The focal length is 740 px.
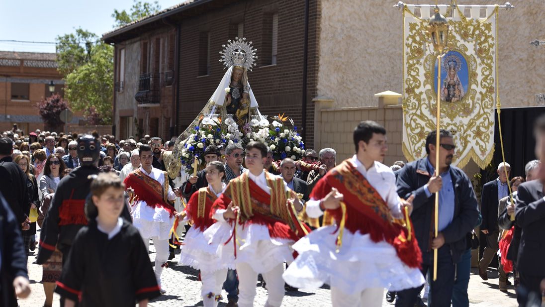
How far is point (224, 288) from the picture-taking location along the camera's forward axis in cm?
1014

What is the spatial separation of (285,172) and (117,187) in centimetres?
573

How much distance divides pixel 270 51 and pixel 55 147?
650 cm

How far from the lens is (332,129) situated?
56.4ft

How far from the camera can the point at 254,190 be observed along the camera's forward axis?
23.7 feet

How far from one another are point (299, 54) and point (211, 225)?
11.5 meters

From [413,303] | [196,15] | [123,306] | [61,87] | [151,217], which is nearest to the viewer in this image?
[123,306]

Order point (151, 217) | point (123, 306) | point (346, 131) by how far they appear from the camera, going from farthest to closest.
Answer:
point (346, 131), point (151, 217), point (123, 306)

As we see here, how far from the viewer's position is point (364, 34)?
61.6 ft

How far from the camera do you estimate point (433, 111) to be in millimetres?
10789

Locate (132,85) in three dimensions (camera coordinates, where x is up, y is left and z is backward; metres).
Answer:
(2.89, 5.96, -31.45)

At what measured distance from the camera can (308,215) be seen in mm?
5883

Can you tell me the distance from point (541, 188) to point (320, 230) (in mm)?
2031

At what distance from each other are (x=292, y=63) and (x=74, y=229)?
13129 millimetres

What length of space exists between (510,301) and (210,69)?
1557cm

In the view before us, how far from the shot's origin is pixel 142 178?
966 cm

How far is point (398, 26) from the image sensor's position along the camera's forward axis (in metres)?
18.8

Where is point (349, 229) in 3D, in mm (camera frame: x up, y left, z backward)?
(-578, -584, -5637)

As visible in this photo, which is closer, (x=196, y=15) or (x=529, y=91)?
(x=529, y=91)

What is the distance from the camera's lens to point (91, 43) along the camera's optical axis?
171 feet

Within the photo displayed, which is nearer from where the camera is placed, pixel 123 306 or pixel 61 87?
pixel 123 306

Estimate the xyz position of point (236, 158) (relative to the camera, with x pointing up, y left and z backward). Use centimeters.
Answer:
(-6, 45, -916)

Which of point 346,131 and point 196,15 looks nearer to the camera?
point 346,131
